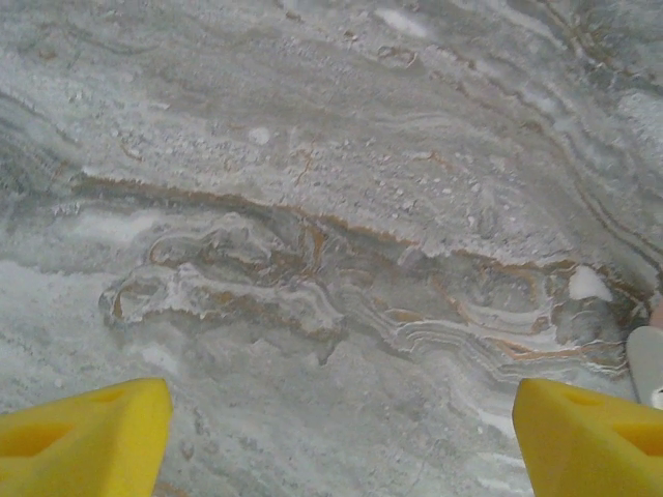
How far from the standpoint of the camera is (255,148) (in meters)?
0.20

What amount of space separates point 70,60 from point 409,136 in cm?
18.4

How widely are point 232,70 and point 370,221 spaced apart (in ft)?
0.37

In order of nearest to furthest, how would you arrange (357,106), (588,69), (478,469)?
(478,469), (357,106), (588,69)

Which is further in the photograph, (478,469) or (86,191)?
(86,191)

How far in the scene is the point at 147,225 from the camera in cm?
18.8

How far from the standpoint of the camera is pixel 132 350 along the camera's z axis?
17.0cm

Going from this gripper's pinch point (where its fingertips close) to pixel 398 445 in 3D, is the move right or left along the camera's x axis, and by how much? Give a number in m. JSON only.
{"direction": "right", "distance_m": 0.024}

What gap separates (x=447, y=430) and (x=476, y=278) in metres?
0.07

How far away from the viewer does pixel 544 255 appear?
201mm

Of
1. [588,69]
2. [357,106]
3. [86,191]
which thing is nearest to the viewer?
[86,191]

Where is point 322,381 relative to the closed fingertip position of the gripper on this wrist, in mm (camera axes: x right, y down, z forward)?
(-7, 21, 80)

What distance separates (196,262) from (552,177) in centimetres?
18.7

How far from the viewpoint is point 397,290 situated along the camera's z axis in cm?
18.8

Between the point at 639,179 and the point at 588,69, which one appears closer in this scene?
the point at 639,179

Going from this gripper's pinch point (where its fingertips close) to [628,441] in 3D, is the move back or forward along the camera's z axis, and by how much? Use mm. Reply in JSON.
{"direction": "back", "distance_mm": 30}

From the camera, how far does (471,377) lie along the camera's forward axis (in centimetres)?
17.9

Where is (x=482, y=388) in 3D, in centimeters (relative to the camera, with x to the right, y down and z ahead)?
(6.4, 6.1, 17.8)

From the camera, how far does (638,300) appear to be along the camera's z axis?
0.647 feet

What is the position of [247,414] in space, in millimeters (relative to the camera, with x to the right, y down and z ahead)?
(-37, 68, 166)

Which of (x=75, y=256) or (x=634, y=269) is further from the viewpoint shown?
(x=634, y=269)

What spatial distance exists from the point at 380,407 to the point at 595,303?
11.6 centimetres

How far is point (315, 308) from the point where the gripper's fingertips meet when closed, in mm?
91

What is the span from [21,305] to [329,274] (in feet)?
0.44

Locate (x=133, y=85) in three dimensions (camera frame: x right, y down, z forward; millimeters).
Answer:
(-107, -86, 211)

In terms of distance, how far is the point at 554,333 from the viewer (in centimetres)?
18.8

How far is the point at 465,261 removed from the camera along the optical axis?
0.643 ft
